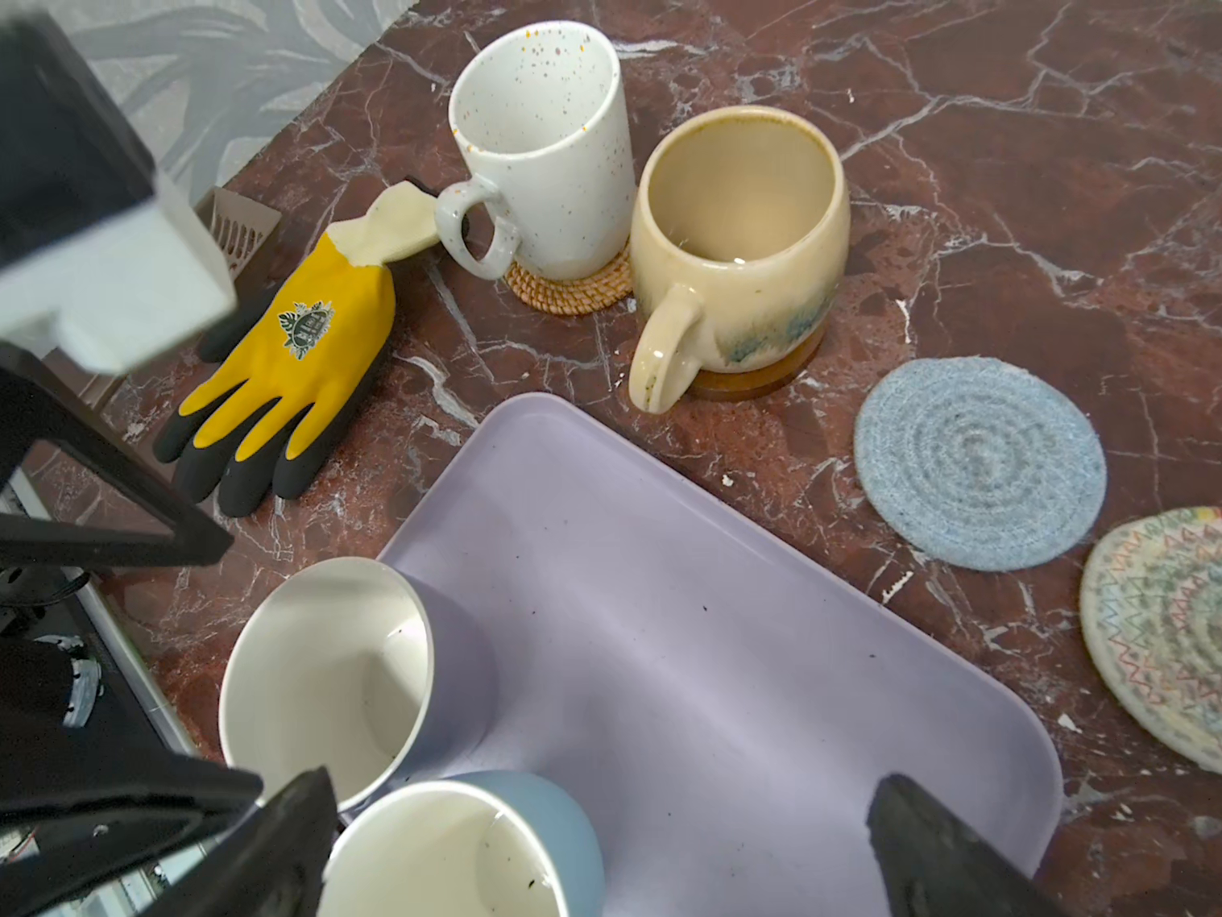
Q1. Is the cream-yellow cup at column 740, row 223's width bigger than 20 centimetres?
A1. No.

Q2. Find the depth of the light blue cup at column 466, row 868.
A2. 24.0 centimetres.

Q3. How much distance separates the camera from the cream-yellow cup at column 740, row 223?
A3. 28.5 centimetres.

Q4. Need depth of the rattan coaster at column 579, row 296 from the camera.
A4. 34.7 centimetres.

